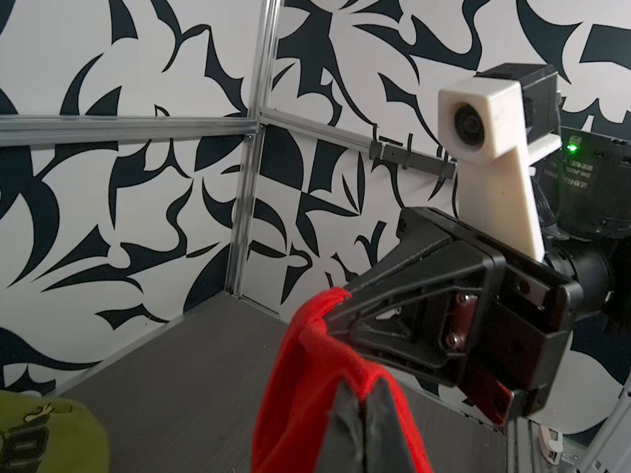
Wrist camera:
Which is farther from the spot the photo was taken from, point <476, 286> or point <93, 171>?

point <93, 171>

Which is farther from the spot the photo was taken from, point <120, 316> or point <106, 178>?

point <120, 316>

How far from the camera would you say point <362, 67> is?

29.4 inches

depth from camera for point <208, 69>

29.1 inches

